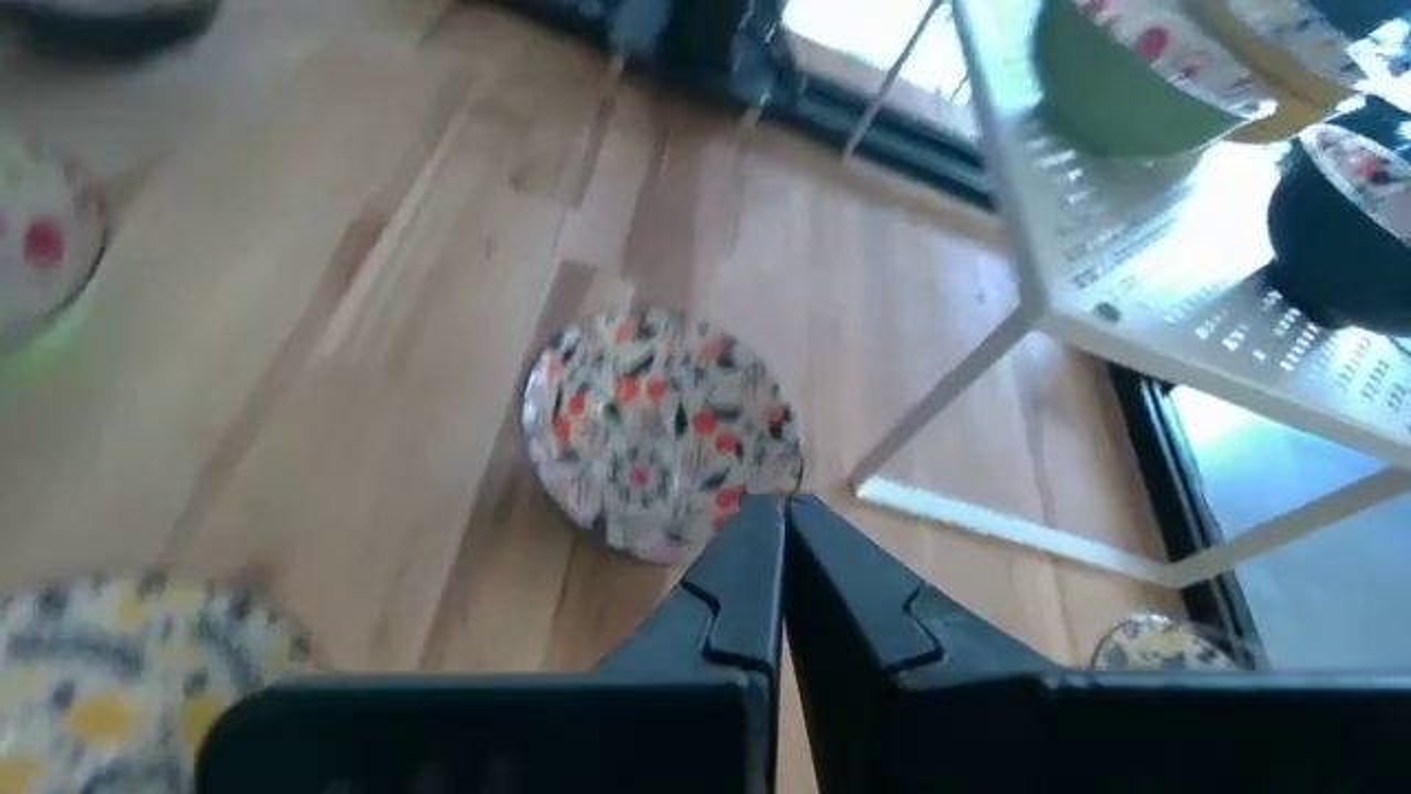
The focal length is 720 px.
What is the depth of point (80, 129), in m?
0.33
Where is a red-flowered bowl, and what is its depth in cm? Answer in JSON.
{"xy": [658, 415], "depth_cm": 34.4}
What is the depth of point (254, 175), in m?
0.35
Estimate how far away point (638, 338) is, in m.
0.33
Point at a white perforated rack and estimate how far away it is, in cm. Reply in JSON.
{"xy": [1138, 234], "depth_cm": 32.6}
